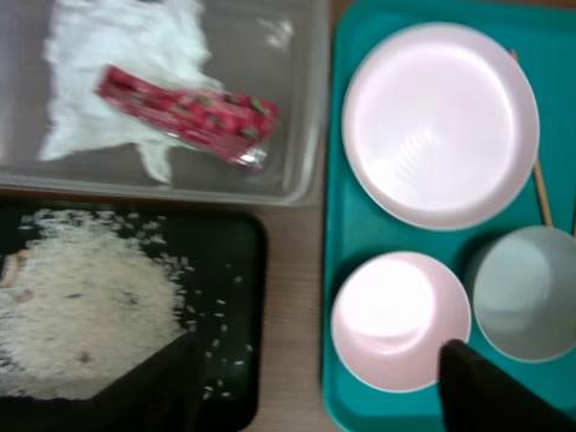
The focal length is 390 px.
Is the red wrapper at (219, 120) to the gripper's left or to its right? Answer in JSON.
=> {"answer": "left"}
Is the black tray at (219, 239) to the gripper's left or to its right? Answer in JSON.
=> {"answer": "left"}
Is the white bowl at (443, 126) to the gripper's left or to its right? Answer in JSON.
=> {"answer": "right"}
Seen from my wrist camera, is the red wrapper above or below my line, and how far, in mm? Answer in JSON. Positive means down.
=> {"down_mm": -4}
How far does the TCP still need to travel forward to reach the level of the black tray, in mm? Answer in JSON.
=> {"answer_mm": 237}
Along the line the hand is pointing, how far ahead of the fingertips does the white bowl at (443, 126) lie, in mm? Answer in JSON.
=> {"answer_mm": 302}
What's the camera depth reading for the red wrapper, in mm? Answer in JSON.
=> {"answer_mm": 313}
